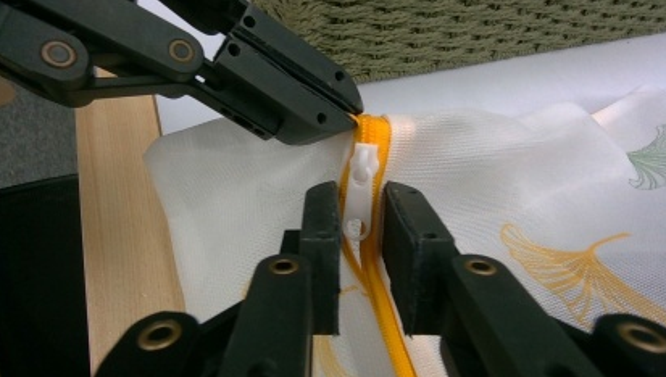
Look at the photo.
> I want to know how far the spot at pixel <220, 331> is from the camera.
Approximately 2.4 in.
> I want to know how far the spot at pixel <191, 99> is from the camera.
Approximately 8.6 in.
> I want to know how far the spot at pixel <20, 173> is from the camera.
Approximately 33.7 in.
